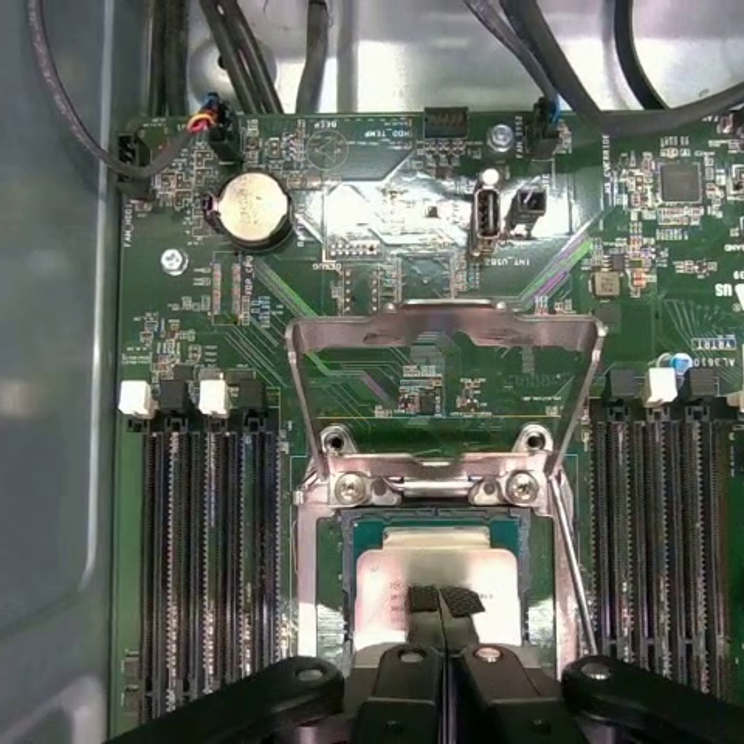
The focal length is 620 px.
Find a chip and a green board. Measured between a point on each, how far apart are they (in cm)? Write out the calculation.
Chip: pixel (678, 177), depth ≈ 17.7 cm
Green board: pixel (650, 241), depth ≈ 17.6 cm
Difference in the image plane ≈ 2.1 cm
Depth difference = 17.7 - 17.6 = 0.1 cm
Straight-line distance = √(difference in the image plane² + depth difference²) = √(2.1² + 0.1²) = 2.1 cm
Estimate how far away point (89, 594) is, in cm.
16.2
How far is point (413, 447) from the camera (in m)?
0.17
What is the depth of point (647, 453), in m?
0.17
